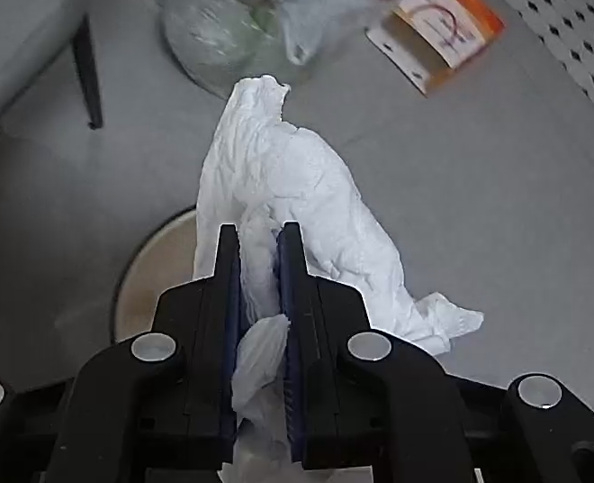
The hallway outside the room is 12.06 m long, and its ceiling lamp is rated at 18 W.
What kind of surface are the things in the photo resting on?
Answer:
They are resting on a smooth grey floor.
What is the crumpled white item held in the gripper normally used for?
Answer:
Wiping or cleaning up
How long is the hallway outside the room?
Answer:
12.06 m
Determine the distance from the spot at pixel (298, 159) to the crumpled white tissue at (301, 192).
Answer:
0.4 inches
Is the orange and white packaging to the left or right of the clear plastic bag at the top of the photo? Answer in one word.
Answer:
Right
